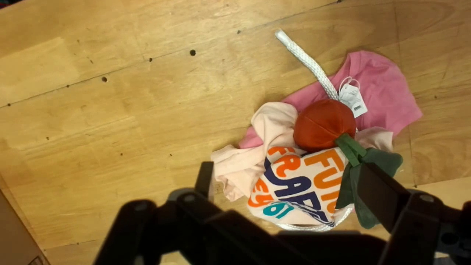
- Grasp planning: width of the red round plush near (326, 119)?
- About 0.079 metres.
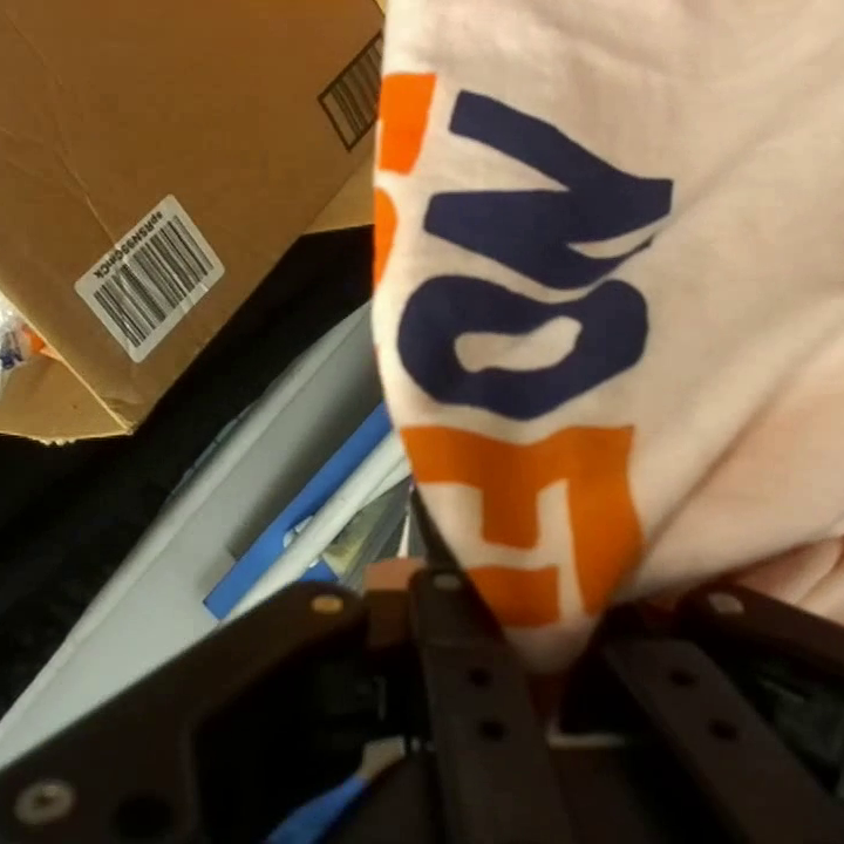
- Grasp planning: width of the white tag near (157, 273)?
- About 0.049 metres.
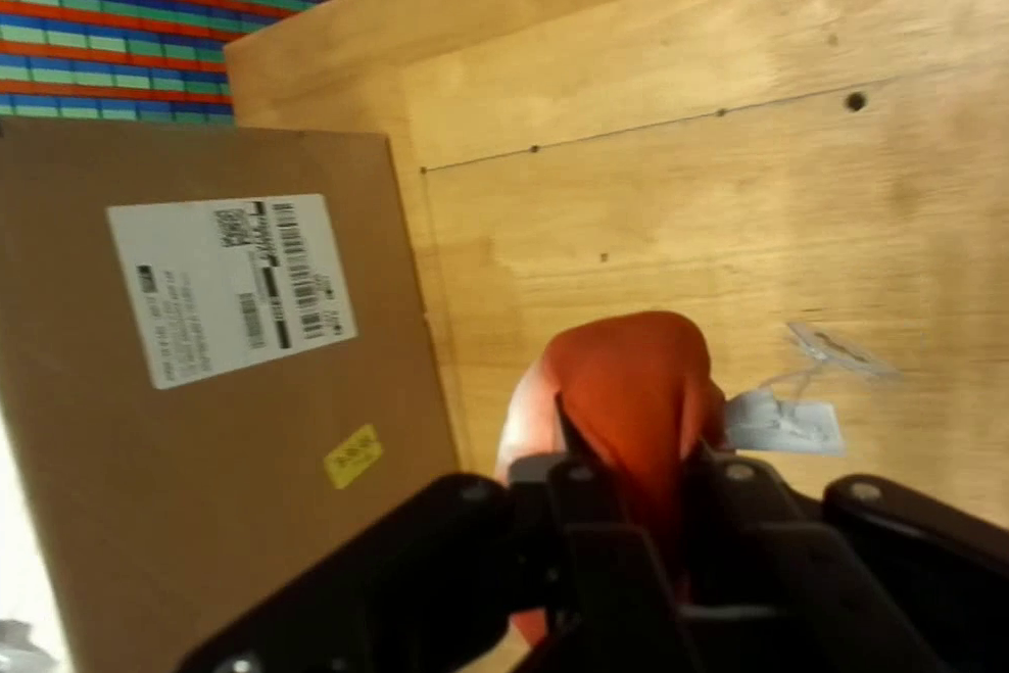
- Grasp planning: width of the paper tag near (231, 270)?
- About 0.104 metres.
